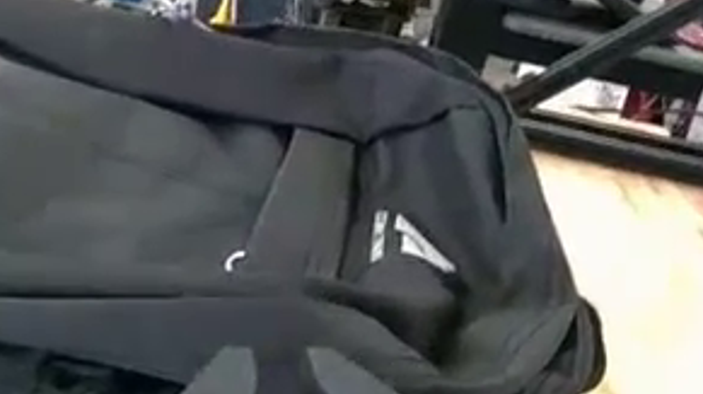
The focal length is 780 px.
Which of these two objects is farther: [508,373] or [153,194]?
[153,194]

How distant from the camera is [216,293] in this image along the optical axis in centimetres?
22.9

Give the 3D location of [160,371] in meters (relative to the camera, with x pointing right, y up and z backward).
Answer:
(-0.056, -0.051, -0.222)

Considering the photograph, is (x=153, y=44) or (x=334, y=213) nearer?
(x=334, y=213)

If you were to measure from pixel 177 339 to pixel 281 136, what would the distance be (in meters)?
0.202

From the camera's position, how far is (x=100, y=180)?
0.323 meters

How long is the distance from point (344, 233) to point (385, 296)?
0.228 ft

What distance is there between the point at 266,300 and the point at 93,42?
24.9 cm

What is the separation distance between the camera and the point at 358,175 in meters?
0.379

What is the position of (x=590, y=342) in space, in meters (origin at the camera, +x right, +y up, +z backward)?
(0.082, -0.052, -0.293)

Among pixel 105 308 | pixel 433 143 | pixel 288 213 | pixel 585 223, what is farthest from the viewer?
pixel 585 223

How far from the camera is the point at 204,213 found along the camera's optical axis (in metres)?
0.325

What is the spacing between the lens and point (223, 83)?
1.352 feet

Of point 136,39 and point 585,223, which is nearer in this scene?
point 136,39

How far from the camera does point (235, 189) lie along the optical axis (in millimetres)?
350

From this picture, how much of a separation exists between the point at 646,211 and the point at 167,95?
40.0 centimetres

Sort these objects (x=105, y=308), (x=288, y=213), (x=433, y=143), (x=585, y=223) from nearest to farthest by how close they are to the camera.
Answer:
(x=105, y=308)
(x=288, y=213)
(x=433, y=143)
(x=585, y=223)

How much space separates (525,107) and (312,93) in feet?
1.294

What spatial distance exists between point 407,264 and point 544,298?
49 millimetres

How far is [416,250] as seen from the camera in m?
0.316

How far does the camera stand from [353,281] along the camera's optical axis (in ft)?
0.948

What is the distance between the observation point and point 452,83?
40.0cm

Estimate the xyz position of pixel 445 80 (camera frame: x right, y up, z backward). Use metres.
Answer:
(0.044, 0.056, -0.401)
